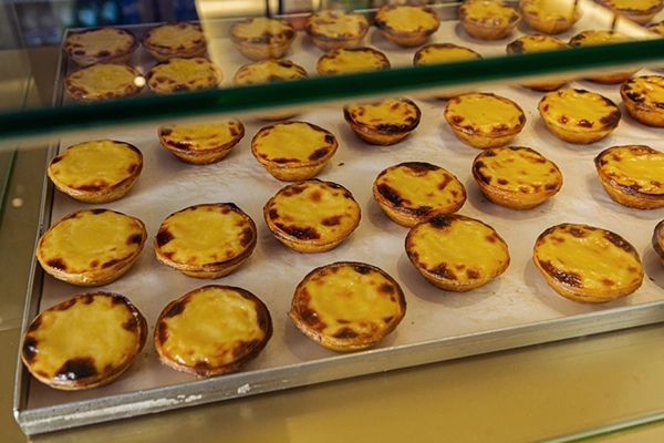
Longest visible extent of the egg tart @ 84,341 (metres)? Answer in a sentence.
I'd guess 0.074 m.
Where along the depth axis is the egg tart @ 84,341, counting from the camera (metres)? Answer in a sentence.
It's 0.540 m away.
